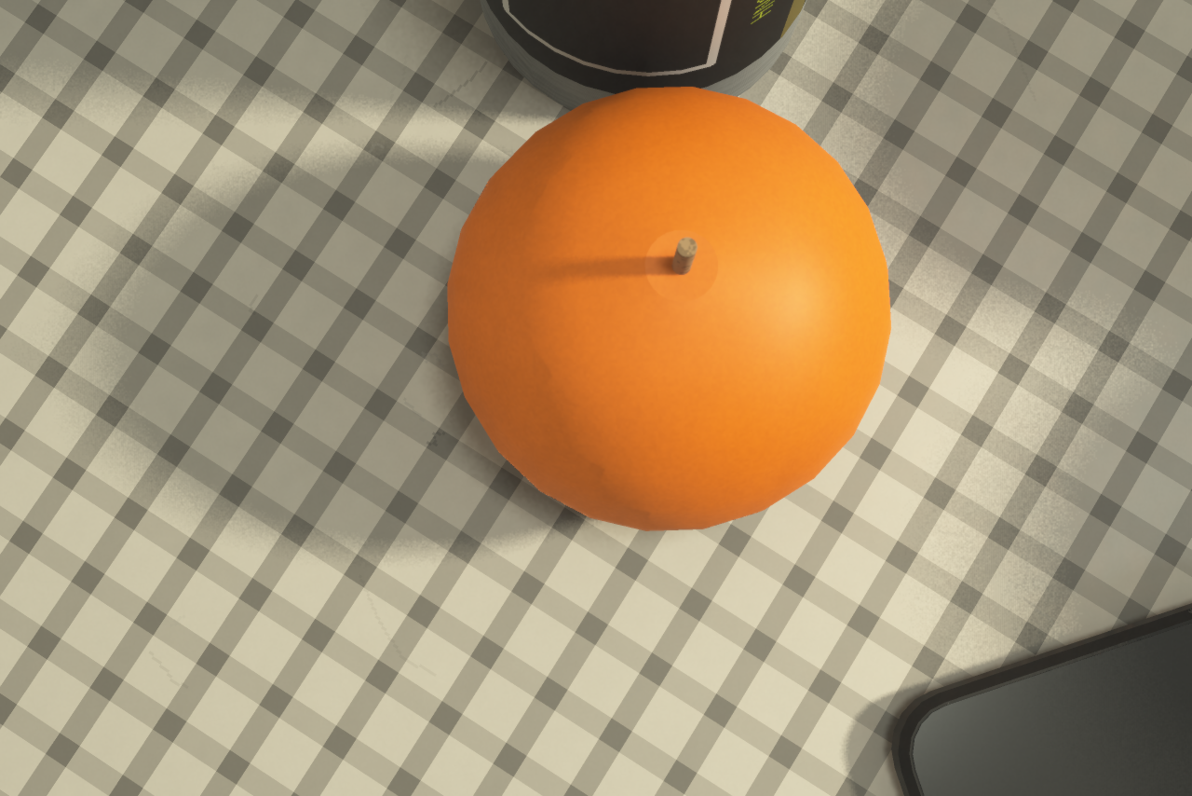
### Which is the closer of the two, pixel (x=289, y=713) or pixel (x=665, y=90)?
pixel (x=665, y=90)

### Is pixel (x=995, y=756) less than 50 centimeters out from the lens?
yes

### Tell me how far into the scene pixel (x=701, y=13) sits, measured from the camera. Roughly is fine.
20 centimeters

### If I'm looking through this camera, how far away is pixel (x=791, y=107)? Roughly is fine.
25 centimeters

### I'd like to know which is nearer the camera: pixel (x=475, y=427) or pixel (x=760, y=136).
pixel (x=760, y=136)

